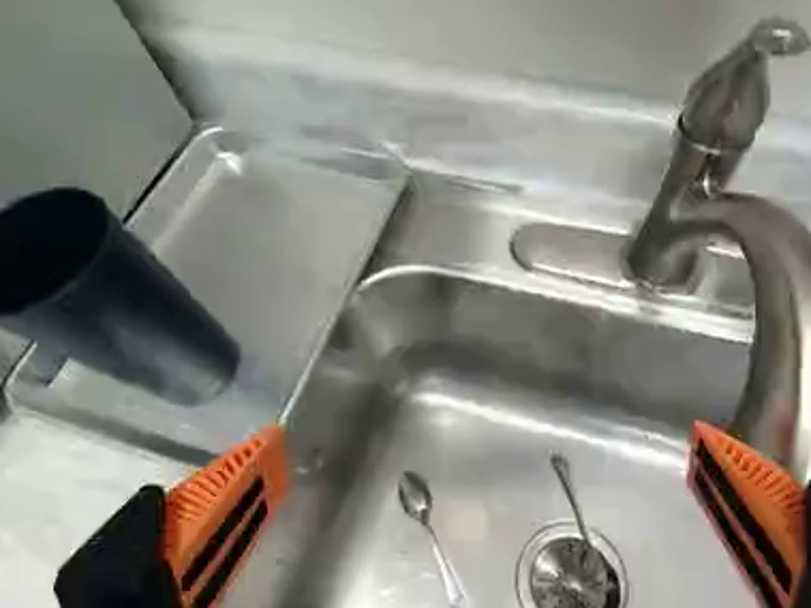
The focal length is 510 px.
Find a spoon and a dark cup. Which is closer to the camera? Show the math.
Spoon: at (414, 493), depth ≈ 57.0 cm
Dark cup: at (52, 268), depth ≈ 32.5 cm
Compare the depths: 32.5 < 57.0
Closer: dark cup
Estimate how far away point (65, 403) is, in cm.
41.8
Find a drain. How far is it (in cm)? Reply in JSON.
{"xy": [572, 583], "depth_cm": 52.8}
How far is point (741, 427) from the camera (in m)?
0.22
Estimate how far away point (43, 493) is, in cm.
39.4
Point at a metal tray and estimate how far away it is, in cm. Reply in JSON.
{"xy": [266, 223], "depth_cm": 50.8}
